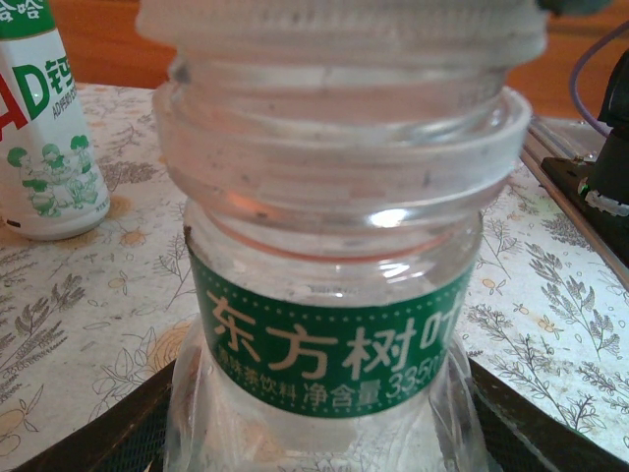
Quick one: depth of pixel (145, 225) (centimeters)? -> 28.6 centimeters
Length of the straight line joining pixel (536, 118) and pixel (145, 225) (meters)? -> 0.591 meters
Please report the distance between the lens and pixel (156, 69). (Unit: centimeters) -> 62.9 centimeters
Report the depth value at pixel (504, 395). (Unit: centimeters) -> 6.9 centimeters
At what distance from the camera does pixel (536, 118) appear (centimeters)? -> 59.5 centimeters
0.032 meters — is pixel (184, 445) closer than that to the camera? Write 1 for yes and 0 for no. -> 0
